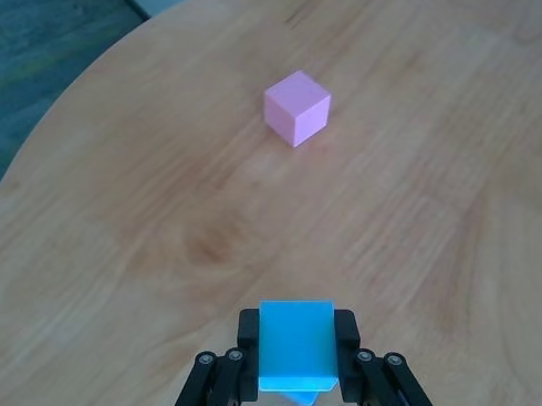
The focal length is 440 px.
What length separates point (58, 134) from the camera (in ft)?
0.986

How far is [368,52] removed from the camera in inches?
13.35

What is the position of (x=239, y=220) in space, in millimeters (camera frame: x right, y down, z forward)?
(-19, 11, 267)

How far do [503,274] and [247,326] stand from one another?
0.170 meters

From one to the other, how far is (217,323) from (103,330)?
62 mm

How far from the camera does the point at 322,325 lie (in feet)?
0.524

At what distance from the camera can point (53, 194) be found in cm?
27.6

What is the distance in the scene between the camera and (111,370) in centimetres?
22.3

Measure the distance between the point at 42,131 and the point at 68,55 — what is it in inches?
49.31

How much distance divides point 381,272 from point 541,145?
0.150 m

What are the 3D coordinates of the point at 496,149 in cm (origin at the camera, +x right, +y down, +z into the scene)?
(15.1, -3.6, 29.2)

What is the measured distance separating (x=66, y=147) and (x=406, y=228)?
9.00 inches

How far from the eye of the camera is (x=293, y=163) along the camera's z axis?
11.33 inches

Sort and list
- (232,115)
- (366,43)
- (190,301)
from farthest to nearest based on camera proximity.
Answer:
(366,43)
(232,115)
(190,301)

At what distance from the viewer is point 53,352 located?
22.8 centimetres

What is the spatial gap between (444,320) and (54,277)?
220 mm

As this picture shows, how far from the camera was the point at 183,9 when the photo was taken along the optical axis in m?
0.365

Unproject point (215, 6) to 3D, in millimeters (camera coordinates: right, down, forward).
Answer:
(-47, -165, 367)

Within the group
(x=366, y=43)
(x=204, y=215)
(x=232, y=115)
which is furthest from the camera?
(x=366, y=43)

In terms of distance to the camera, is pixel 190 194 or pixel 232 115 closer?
pixel 190 194

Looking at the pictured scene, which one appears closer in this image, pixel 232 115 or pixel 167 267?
pixel 167 267

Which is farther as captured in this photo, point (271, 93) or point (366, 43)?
point (366, 43)

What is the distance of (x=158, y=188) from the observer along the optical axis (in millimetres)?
278
